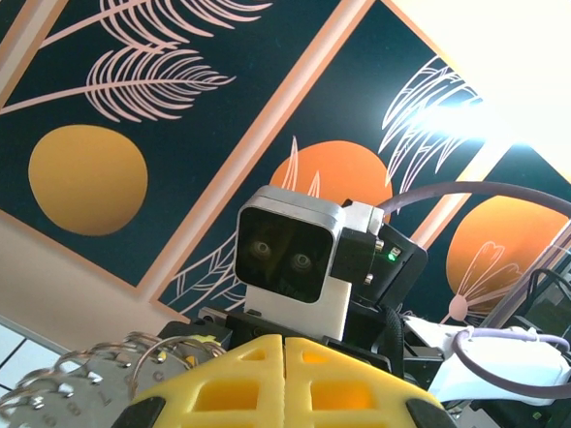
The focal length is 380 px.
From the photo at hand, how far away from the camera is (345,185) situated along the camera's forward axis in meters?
0.660

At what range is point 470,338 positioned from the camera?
35.1cm

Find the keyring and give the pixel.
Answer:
(76,394)

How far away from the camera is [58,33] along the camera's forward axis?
1.763ft

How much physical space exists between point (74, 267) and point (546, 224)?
85.8 centimetres

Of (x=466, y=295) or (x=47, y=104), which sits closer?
(x=47, y=104)

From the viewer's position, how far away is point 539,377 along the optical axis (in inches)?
14.05

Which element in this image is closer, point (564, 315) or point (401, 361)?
point (401, 361)

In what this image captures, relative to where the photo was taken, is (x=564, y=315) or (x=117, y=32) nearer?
(x=117, y=32)

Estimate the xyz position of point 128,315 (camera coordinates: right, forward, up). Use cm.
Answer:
(-26.9, 64.5, -17.3)

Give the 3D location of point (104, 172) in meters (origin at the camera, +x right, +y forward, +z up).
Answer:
(-0.285, 0.594, 0.065)

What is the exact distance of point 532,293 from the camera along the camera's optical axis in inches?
28.23

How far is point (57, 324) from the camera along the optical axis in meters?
0.621

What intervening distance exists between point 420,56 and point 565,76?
272 mm

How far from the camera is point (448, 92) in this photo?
64.7 centimetres

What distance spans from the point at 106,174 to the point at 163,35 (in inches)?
9.02

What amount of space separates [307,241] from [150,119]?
50.4cm

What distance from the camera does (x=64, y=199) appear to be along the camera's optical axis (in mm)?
593
